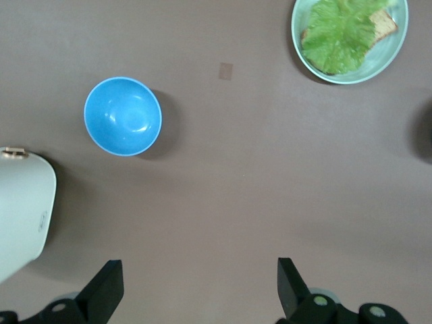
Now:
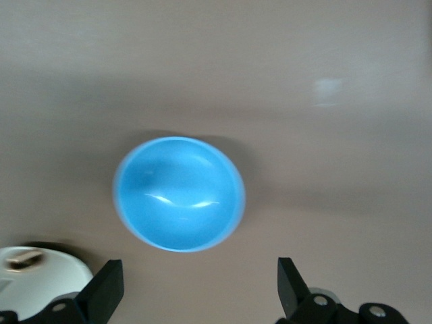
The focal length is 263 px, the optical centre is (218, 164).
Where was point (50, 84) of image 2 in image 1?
[53, 38]
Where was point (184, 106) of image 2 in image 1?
[137, 64]
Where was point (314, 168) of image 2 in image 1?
[218, 116]
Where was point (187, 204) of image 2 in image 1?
[131, 129]
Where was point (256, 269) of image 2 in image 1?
[176, 189]
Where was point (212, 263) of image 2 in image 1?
[145, 180]
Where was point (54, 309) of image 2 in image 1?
on the gripper
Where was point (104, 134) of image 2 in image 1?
[83, 76]
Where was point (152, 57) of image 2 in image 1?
[121, 30]
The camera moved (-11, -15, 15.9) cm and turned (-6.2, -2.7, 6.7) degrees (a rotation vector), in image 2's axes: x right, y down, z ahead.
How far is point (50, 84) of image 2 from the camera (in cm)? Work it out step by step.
Same point in image 1: (53, 38)
Lens distortion: small
Without the rotation = (53, 38) rotated by (6.2, 2.7, -6.7) degrees = (46, 26)
Disparity in y = 26 - 84 = -58 px
Pixels from centre = 26 - 164 = -138 px
Depth = (focal length × move down - pixels from centre × move ahead) / disparity = (263 × (-15) - (-138) × 15.9) / (-58) = (-3945 - (-2194.2)) / (-58) = -1750.8 / (-58) = 30.2 cm
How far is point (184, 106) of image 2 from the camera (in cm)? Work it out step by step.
Same point in image 1: (137, 64)
Lens distortion: small
Without the rotation = (137, 64) rotated by (6.2, 2.7, -6.7) degrees = (134, 42)
Disparity in y = 42 - 106 = -64 px
Pixels from centre = 42 - 164 = -122 px
Depth = (focal length × move down - pixels from centre × move ahead) / disparity = (263 × (-15) - (-122) × 15.9) / (-64) = (-3945 - (-1939.8)) / (-64) = -2005.2 / (-64) = 31.3 cm
